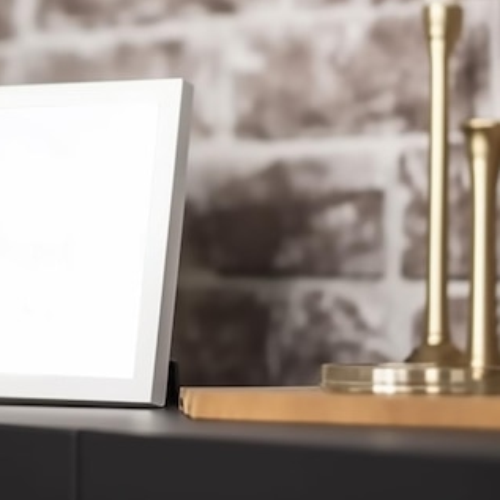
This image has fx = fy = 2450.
The tall candle holder at x=439, y=158 appears at a camera distance of 1.6 m.
